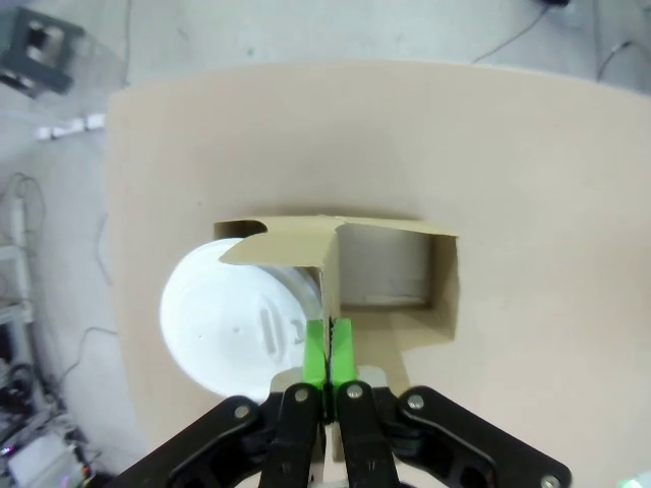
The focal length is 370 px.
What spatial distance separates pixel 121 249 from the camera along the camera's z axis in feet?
1.296

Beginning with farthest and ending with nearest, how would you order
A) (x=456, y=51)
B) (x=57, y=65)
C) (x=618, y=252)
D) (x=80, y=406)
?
(x=80, y=406) → (x=57, y=65) → (x=456, y=51) → (x=618, y=252)

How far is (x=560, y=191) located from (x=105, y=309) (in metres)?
1.621

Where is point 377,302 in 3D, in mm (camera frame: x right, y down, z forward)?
(54, 55, 377)

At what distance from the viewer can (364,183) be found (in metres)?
0.364

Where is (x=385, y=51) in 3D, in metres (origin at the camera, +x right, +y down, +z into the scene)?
(0.211, -0.700, 1.165)

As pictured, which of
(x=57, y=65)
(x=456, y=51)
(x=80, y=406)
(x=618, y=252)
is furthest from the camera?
(x=80, y=406)

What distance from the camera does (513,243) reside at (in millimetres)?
358

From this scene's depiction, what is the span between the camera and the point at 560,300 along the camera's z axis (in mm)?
360

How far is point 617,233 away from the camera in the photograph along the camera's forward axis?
34.4 centimetres

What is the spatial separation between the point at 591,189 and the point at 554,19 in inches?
51.56

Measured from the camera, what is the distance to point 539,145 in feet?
1.123

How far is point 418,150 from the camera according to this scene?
355 mm

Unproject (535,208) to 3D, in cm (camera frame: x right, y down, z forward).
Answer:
(22.6, -4.4, 35.1)

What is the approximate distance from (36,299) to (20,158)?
0.714 metres

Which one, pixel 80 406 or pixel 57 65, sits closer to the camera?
pixel 57 65

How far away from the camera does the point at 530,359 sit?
37.1cm

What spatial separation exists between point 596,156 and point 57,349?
2061 millimetres

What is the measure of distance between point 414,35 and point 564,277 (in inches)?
44.65

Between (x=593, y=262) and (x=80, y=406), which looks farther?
(x=80, y=406)

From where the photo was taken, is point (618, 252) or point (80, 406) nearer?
point (618, 252)

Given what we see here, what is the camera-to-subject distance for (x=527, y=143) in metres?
0.344

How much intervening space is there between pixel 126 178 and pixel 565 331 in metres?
0.547
